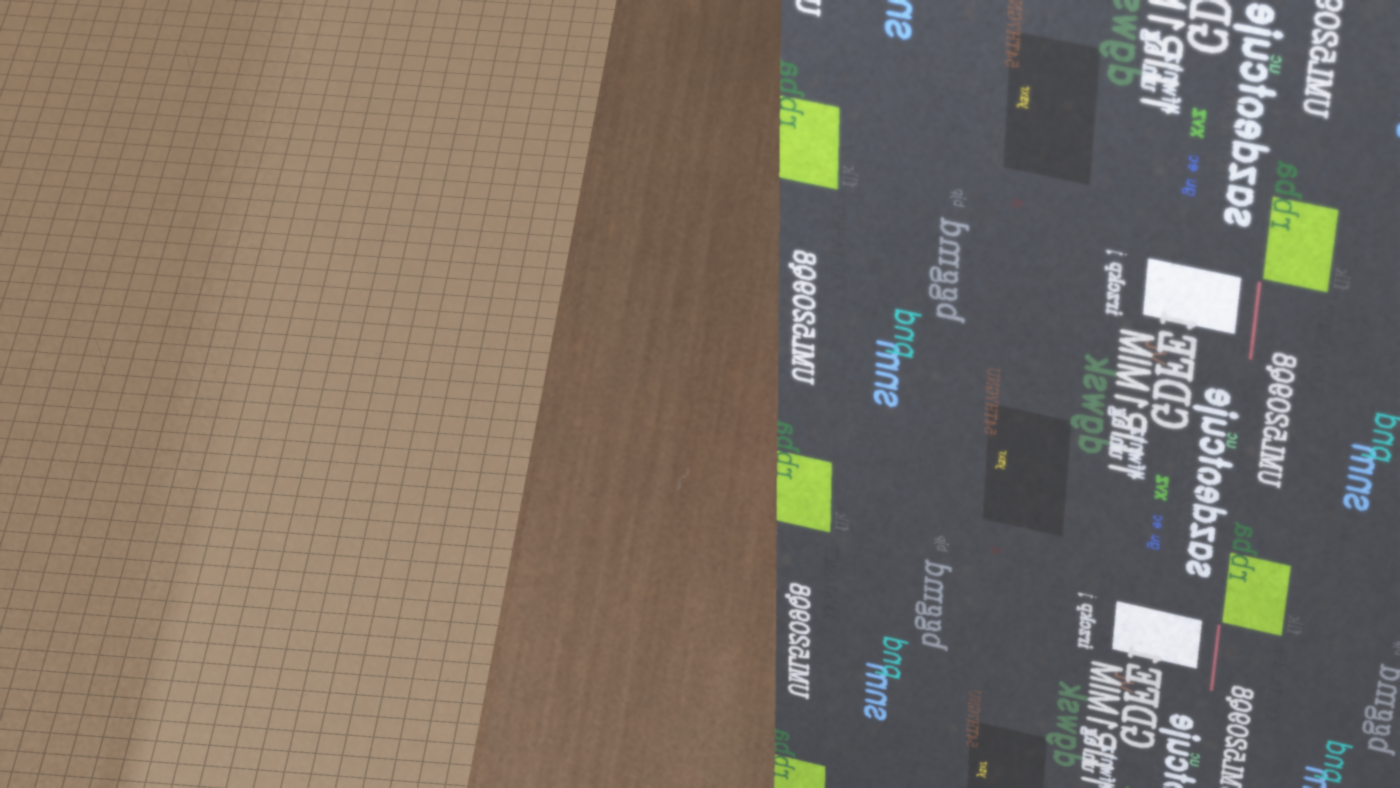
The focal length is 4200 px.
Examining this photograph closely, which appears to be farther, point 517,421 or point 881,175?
point 517,421

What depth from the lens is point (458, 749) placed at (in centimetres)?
180.0

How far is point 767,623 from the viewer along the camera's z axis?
90.0cm

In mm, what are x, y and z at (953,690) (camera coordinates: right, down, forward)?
(47, 55, 775)

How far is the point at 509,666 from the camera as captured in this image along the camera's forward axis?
0.892 m

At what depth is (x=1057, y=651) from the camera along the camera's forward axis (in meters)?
0.758

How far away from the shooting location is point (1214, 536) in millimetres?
726

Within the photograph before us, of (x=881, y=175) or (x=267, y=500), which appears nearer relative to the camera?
(x=881, y=175)

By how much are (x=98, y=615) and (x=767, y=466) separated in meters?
0.968

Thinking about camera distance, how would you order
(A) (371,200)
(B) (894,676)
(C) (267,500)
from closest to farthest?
(B) (894,676), (C) (267,500), (A) (371,200)

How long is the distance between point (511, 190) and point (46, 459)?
0.277 m

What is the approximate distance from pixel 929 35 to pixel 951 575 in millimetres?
124

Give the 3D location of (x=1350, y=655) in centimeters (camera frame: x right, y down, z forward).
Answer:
(11.4, 4.6, 73.5)

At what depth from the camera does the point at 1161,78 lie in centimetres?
66.0

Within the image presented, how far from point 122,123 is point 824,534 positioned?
4.531ft

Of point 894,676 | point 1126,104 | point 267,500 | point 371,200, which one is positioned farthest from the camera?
point 371,200

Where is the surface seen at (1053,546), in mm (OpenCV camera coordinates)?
(62, 27, 740)

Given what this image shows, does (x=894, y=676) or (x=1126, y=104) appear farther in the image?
(x=894, y=676)

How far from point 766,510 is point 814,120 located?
245 mm

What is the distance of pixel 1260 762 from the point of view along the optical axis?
0.762 metres

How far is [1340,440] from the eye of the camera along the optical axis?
0.701 meters

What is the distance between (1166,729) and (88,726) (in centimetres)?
110.6

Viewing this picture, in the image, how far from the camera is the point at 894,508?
2.449ft
